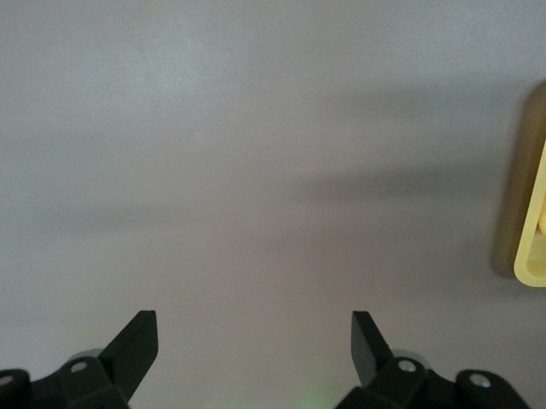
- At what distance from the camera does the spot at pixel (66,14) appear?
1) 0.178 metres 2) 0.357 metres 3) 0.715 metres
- 2)
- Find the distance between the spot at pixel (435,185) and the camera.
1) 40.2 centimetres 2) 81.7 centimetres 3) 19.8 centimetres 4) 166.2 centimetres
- 1)
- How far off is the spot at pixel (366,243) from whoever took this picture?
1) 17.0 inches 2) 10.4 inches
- 1)
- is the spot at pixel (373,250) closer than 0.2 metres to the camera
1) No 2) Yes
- 1)
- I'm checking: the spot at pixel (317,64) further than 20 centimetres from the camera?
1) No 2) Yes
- 2)
